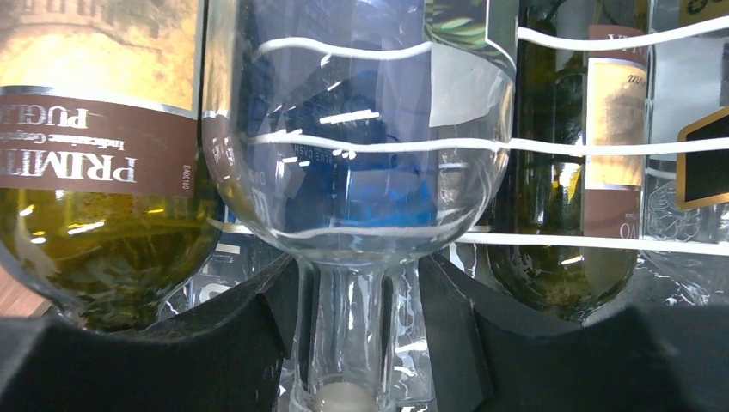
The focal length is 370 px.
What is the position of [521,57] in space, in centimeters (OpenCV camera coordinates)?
(7.8, -7.6, 18.4)

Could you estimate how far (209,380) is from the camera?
6.1 centimetres

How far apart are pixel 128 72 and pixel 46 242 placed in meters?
0.056

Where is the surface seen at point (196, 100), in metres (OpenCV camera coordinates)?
(-0.056, -0.036, 0.124)

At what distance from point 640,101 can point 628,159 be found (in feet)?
0.094

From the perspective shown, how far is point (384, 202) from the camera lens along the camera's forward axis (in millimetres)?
106

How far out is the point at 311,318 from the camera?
0.407 feet

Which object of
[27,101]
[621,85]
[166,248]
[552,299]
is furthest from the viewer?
[552,299]

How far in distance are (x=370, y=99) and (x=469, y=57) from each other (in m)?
0.033

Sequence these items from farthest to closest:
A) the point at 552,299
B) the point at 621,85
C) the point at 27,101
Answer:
1. the point at 552,299
2. the point at 621,85
3. the point at 27,101

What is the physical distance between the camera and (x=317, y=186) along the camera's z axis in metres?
0.105

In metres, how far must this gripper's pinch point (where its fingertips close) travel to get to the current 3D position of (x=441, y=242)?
0.044

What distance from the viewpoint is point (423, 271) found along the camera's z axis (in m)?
0.137

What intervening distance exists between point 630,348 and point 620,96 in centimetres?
17.2

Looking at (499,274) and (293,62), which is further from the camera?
(499,274)

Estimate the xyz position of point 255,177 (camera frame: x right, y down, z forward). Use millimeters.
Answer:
(-31, -9, 107)

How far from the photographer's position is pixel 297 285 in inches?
5.26

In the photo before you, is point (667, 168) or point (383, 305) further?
point (667, 168)

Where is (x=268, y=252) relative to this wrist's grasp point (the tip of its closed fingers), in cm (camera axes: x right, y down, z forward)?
(-5.1, 0.5, 5.6)

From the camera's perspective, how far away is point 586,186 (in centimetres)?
16.9

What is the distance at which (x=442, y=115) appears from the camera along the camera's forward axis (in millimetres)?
107

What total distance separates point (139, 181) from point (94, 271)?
34mm

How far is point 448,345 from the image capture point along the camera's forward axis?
10.0 cm

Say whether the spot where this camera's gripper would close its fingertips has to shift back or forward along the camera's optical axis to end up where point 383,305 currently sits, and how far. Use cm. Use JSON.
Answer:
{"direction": "back", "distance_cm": 2.5}

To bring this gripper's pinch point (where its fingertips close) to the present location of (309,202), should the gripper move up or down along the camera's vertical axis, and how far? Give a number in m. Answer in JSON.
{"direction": "up", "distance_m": 0.021}
